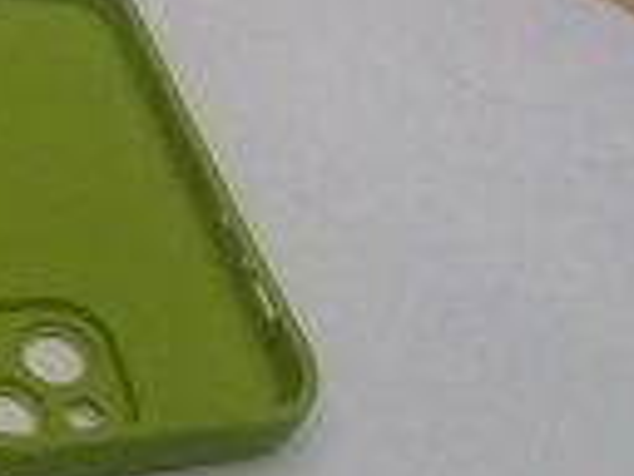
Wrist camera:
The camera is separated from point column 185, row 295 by twenty-three centimetres.
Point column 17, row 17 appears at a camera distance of twenty-eight centimetres.
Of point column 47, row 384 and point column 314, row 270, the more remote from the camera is point column 314, row 270.
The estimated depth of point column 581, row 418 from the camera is twenty-six centimetres.
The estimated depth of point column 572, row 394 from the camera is twenty-six centimetres.
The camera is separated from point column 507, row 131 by thirty-four centimetres.
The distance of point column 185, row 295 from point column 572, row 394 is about ten centimetres.
